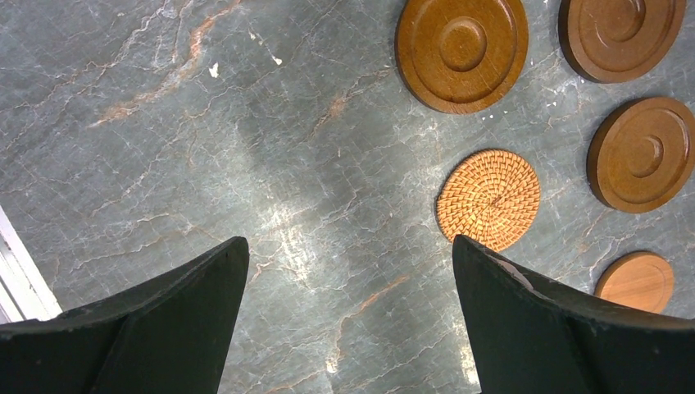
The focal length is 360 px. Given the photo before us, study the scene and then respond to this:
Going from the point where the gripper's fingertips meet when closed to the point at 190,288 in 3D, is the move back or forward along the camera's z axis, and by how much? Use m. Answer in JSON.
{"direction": "back", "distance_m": 0.054}

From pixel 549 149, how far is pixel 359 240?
7.62 inches

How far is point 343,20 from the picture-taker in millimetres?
270

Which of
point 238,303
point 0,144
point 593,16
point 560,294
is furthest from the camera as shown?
point 593,16

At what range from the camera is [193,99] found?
268mm

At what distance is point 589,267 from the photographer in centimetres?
36.5

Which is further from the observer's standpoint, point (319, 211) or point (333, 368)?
point (333, 368)

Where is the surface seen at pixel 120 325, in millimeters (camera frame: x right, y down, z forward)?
(-44, 24, 67)

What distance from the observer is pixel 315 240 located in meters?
0.312

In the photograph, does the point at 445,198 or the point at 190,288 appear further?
the point at 445,198

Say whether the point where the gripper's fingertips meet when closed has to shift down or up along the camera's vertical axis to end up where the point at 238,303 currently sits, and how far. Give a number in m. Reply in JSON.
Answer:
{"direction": "down", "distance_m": 0.022}

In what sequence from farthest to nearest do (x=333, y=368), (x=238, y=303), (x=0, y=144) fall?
(x=333, y=368)
(x=0, y=144)
(x=238, y=303)

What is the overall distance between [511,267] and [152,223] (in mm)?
278

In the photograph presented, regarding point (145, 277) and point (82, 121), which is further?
point (145, 277)

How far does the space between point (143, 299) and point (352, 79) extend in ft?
0.778

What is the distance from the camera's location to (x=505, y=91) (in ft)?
0.957

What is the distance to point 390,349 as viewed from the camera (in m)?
0.353

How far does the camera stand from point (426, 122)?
300 mm

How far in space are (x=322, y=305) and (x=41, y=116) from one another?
0.265 m

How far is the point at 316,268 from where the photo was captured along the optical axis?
319mm

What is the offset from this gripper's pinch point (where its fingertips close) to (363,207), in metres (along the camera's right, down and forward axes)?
(0.011, -0.010, 0.162)

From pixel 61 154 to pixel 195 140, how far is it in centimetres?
9.8

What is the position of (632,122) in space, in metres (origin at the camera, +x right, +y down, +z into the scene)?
(0.254, -0.068, 0.319)

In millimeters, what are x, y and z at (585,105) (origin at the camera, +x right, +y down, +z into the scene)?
(211, -84, 318)

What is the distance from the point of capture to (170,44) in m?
0.256

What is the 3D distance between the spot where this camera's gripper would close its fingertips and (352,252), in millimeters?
174

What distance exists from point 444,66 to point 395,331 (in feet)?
0.810
